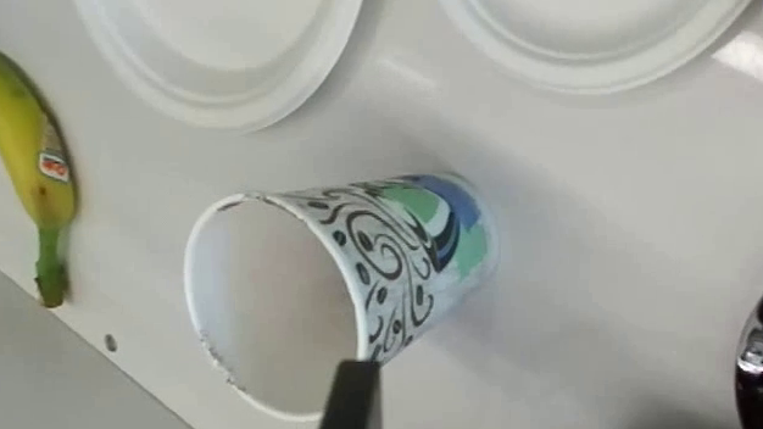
In real life, the paper cup is about 120 mm long.
The paper cup is approximately 72 mm in width.
The depth of the paper cup is 321 mm.
